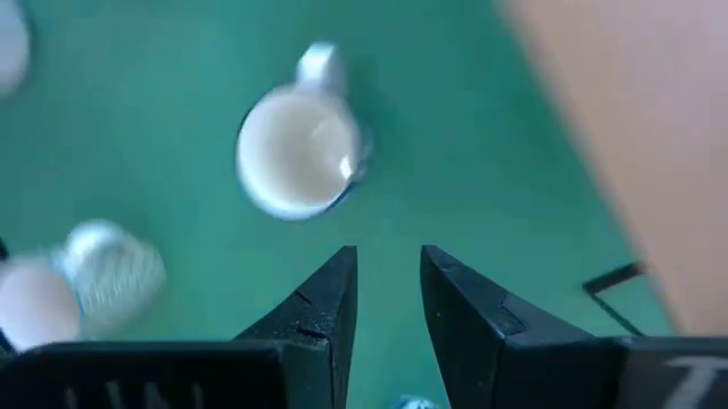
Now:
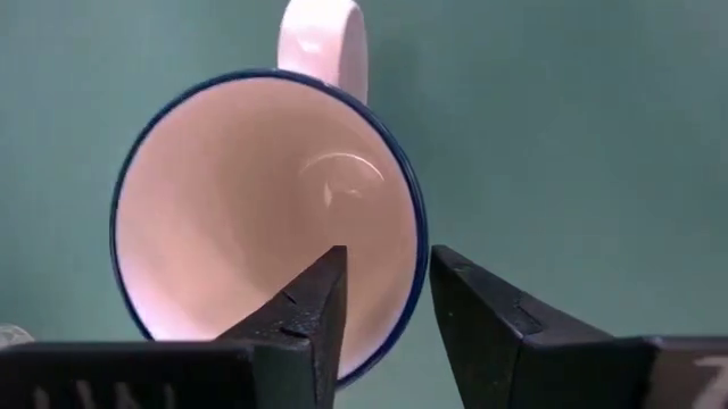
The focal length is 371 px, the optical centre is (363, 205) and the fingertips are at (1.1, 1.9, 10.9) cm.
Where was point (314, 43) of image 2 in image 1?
[315, 73]
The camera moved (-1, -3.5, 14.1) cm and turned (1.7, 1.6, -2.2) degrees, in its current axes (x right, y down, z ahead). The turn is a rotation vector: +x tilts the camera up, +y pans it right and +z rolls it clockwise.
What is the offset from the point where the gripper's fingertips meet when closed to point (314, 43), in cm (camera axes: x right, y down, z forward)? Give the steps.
Match in image 1: (315, 73)
Lens distortion: small
With the camera's turn undone = (315, 73) rotated by (-1.7, -1.6, 2.2) degrees = (310, 83)
Disparity in y = 83 - 43 = 40 px
Pixels from centre = 83 - 205 = -122 px
Depth = (focal length · move down - pixels from centre · move ahead) / disparity = (371 · (-3.5) - (-122) · 14.1) / 40 = (-1298.5 - (-1720.2)) / 40 = 421.7 / 40 = 10.5 cm
Right of the camera = (x - centre x) · depth / focal length = (314 - 363) · 10.5 / 371 = -1.4 cm
Down from the camera = (y - centre y) · depth / focal length = (43 - 205) · 10.5 / 371 = -4.6 cm
From the fingertips = (right, down, depth) - fingertips = (-1.4, -4.6, 10.5) - (1.1, 1.9, 10.9) = (-2.5, -6.5, -0.4) cm
Is that point where the fingertips would close? no
